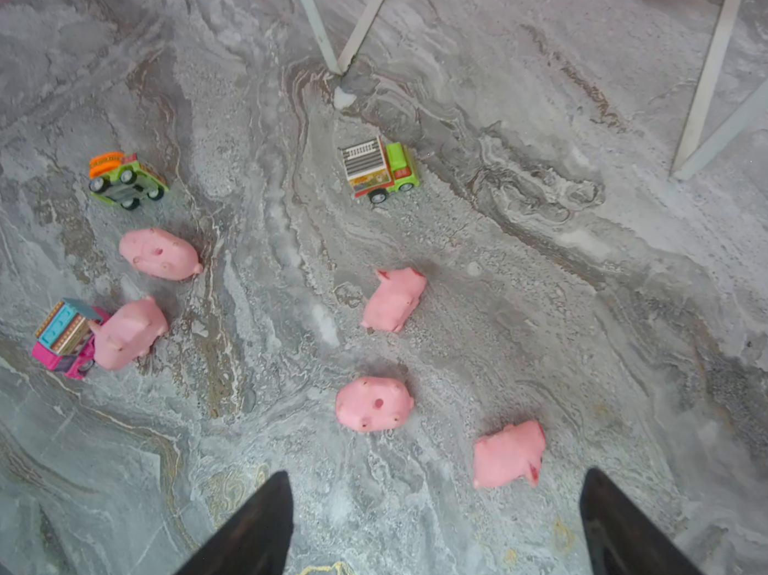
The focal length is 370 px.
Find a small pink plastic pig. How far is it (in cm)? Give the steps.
Location: (509, 451)
Edge pixels: (474, 454), (542, 453)
Apparent size = √((542 - 474)² + (454 - 453)²) = 68 px
True size ≈ 3.9 cm
Distance from the camera = focal length × true size / apparent size = 370 × 3.9 / 68 = 21.2 cm
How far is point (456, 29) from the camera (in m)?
0.321
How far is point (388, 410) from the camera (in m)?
0.229
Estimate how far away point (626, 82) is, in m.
0.295
